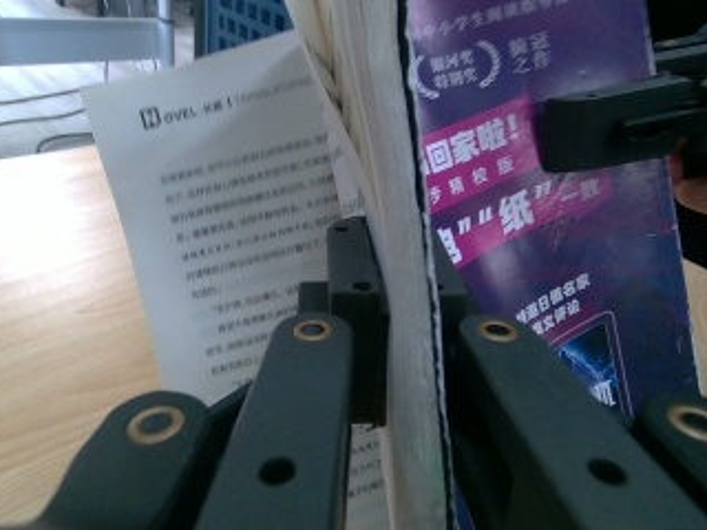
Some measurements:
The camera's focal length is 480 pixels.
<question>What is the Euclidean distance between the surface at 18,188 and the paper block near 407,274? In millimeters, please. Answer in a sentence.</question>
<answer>The segment joining the surface at 18,188 and the paper block near 407,274 has a length of 401mm.</answer>
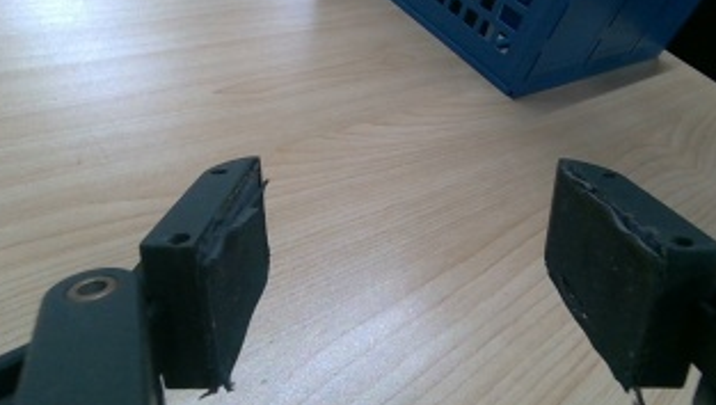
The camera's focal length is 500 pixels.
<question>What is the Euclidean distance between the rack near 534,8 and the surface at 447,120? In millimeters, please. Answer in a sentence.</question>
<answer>The segment joining the rack near 534,8 and the surface at 447,120 has a length of 98mm.</answer>
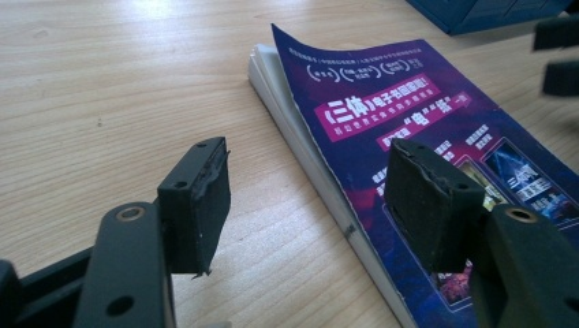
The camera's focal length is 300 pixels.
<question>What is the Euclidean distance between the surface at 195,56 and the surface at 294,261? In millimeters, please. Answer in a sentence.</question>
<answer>The segment joining the surface at 195,56 and the surface at 294,261 has a length of 159mm.</answer>
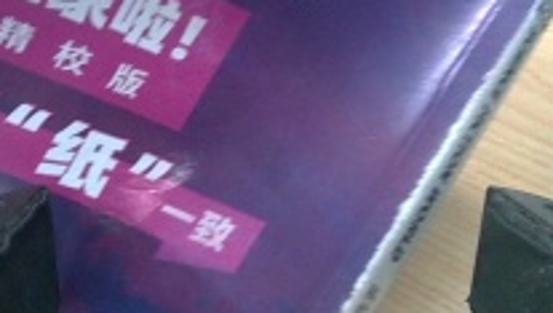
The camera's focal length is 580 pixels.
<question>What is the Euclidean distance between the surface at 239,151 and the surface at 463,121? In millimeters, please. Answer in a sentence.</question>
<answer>The segment joining the surface at 239,151 and the surface at 463,121 has a length of 41mm.</answer>
